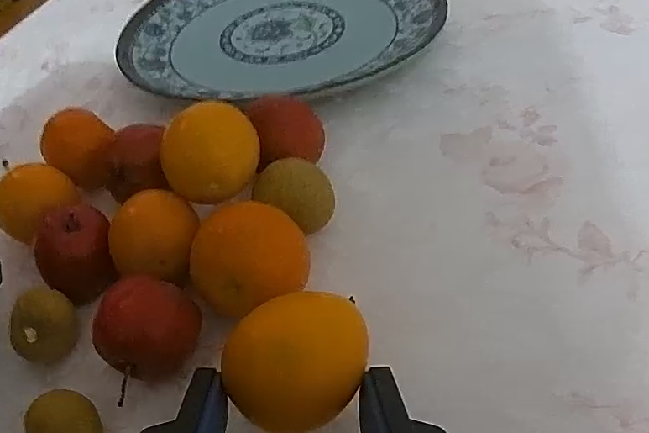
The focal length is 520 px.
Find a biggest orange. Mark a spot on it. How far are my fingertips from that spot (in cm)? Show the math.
Where the fingertips would meet: pixel (304, 391), depth ~ 12.9 cm
Biggest orange: pixel (292, 366), depth ~ 10.8 cm
Ahead = object depth - fingertip depth = 10.8 - 12.9 = -2.1 cm
Right of the fingertips ~ -0.3 cm
Down from the fingertips ~ -1.2 cm
Straight-line distance = sqrt(ahead**2 + right**2 + down**2) = sqrt((-2.1)**2 + (-0.3)**2 + (-1.2)**2) = 2.4 cm
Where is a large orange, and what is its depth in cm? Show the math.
Position in the image: (250, 256)
Edge pixels: (192, 280), (299, 230)
Span in pixels = sqrt((299 - 192)**2 + (280 - 230)**2) = 118 px
Physical span ~ 3.4 cm
Distance from the camera = focal length * physical span / span in pixels = 520 * 3.4 / 118 = 15.0 cm
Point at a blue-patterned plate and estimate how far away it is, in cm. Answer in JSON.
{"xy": [320, 20], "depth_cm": 26.4}
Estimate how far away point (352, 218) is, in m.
0.181
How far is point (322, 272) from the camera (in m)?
0.169
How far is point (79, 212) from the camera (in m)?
0.163
